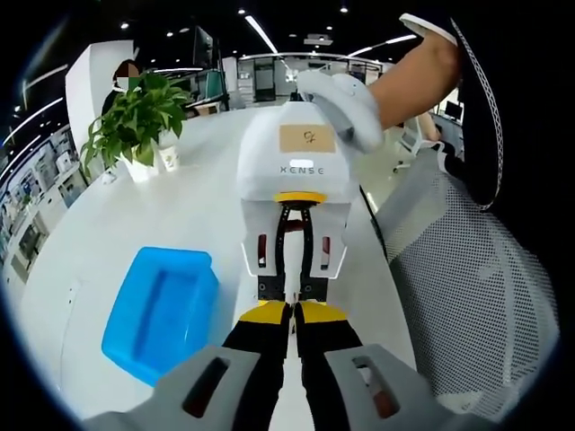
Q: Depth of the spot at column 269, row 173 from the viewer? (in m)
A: It's 0.099m away.
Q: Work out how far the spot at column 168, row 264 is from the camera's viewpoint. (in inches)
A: Depth: 8.6in.
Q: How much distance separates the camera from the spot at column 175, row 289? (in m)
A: The spot at column 175, row 289 sits about 0.214m away.
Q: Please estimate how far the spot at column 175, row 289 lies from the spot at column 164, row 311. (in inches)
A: Just about 1.4in.
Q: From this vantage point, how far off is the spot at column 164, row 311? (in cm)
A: Looks like 18.7cm.
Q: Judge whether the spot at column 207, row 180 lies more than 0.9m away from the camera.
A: nope
